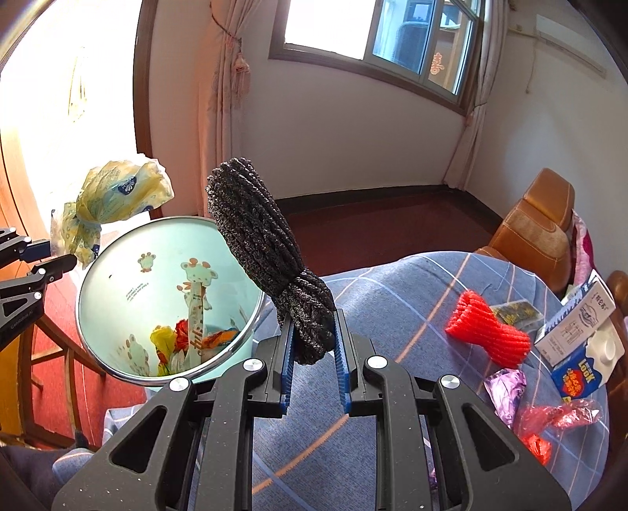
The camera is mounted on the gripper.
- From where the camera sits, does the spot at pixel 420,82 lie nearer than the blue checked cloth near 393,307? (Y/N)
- N
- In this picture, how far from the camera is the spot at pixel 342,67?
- 91.4 centimetres
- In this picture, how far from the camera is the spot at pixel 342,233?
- 135.7 centimetres
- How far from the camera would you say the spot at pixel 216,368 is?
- 17.4 centimetres
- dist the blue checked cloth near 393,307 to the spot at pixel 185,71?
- 99.2 centimetres
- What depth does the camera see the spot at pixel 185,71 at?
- 60.7 centimetres
